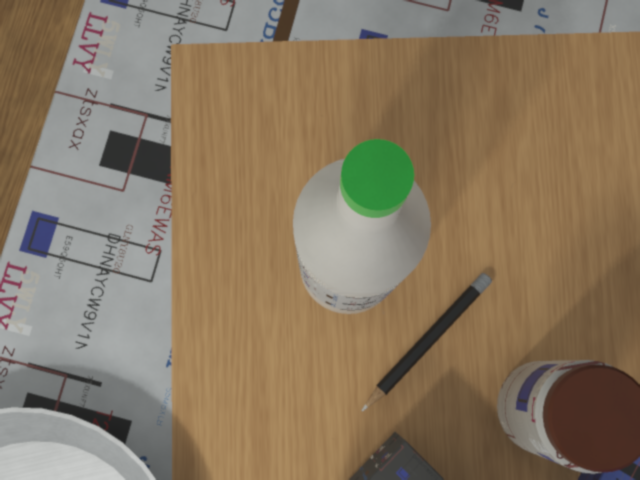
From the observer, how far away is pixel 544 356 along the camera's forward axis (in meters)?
0.616

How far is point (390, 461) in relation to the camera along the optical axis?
1.742 ft

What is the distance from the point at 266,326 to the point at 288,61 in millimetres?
214

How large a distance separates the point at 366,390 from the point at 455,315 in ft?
0.290

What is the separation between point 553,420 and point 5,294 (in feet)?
1.356

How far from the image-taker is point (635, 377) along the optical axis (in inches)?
24.15

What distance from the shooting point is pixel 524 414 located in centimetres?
52.4

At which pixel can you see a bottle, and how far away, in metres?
(360, 227), 0.370 metres

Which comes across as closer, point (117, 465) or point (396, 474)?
point (396, 474)

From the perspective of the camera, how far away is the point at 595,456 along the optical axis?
0.476 m

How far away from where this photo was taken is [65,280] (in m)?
0.623

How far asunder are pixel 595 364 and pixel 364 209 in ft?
0.815

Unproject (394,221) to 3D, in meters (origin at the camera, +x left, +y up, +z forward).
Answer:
(-0.035, 0.009, 0.378)

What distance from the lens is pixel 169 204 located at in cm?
63.3

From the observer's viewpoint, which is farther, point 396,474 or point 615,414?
point 396,474

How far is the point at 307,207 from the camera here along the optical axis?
0.425 meters

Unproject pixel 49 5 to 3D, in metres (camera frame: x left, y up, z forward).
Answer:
(0.532, 0.461, 1.579)

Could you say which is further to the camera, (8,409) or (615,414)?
(8,409)

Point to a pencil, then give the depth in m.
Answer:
[429,338], 0.607 m
